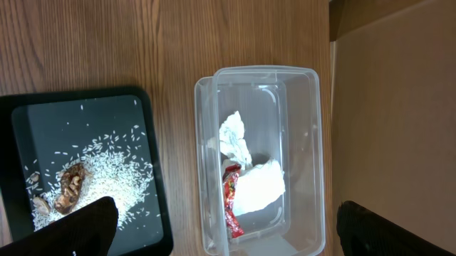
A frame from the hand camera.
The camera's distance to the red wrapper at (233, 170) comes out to 379 millimetres.
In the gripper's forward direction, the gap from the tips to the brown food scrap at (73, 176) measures 186 millimetres.
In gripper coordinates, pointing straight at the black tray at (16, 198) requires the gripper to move down.
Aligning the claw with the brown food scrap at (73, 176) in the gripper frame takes 217 millimetres to the left and 128 millimetres down.
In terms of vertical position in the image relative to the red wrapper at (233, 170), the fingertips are further down.
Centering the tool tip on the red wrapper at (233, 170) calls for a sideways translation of 7 millimetres to the right.
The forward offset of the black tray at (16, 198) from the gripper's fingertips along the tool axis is 160 millimetres.
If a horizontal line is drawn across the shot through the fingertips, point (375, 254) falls below it.
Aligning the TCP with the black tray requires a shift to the left.
